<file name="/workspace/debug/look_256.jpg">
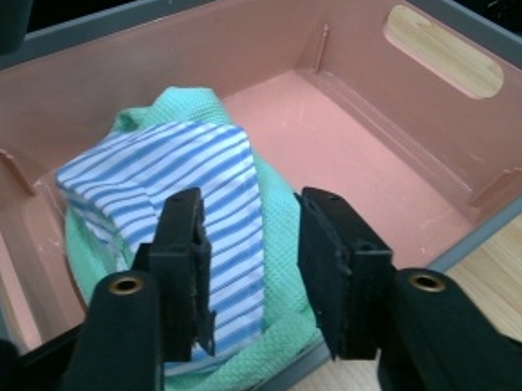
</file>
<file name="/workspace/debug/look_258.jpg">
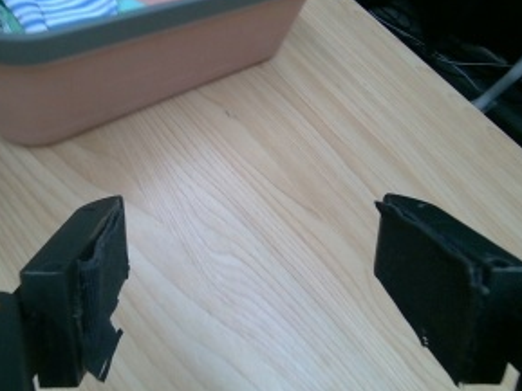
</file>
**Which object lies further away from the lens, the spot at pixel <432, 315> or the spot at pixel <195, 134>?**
spot at pixel <195, 134>

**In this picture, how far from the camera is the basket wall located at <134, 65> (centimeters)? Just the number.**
22.4

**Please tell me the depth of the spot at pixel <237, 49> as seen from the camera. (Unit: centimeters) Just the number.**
29.2

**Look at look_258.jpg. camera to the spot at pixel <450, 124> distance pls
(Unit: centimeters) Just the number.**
39.0

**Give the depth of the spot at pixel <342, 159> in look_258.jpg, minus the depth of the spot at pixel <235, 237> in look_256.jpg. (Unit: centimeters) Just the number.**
12.2

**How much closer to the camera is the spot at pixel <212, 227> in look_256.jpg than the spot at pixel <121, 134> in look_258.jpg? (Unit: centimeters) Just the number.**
6.1

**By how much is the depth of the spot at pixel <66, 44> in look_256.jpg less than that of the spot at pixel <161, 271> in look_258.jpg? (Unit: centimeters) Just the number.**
2.9

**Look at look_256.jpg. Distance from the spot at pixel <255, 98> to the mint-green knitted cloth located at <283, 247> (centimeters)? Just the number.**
14.3

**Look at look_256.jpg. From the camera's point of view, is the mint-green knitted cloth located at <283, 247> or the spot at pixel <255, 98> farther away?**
spot at pixel <255, 98>

